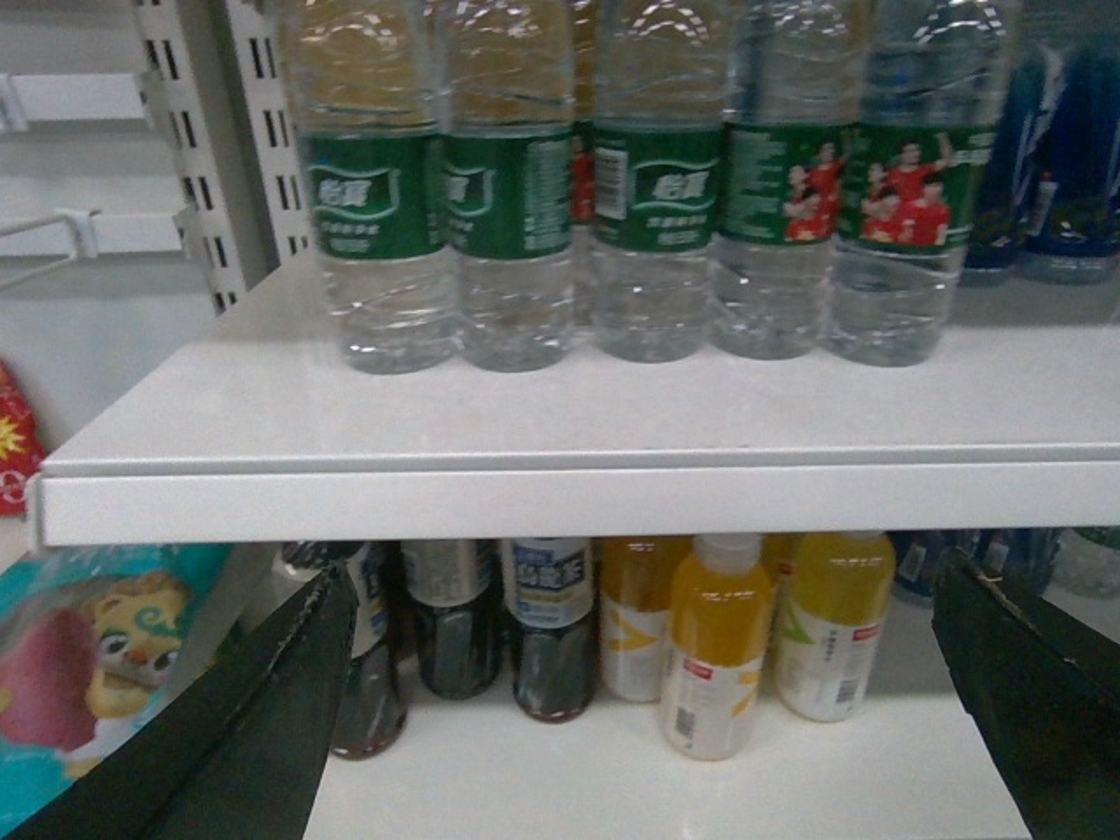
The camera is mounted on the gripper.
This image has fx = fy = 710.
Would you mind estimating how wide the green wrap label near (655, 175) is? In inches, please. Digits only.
2.3

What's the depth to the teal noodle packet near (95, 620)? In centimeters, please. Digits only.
48.2

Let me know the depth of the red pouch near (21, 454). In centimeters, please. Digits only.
65.5

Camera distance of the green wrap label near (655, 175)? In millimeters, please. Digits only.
324

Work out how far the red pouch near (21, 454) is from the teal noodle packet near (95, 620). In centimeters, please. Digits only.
27.7

